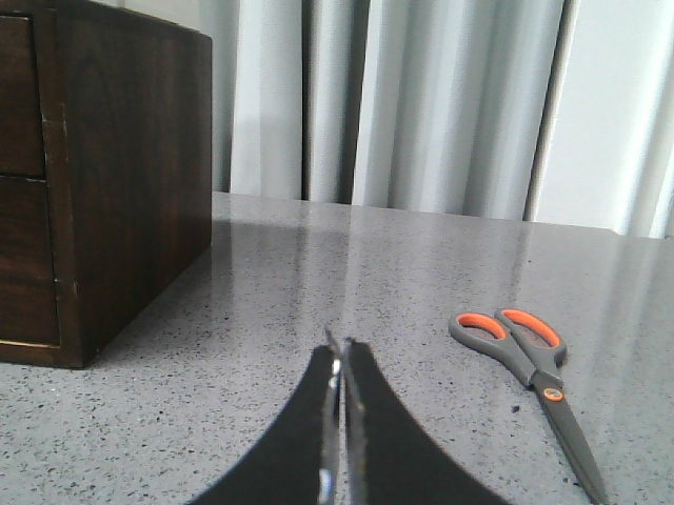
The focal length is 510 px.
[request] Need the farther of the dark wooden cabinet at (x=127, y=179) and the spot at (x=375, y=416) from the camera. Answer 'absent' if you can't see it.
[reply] the dark wooden cabinet at (x=127, y=179)
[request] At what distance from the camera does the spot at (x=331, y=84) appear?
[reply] approx. 28.0 in
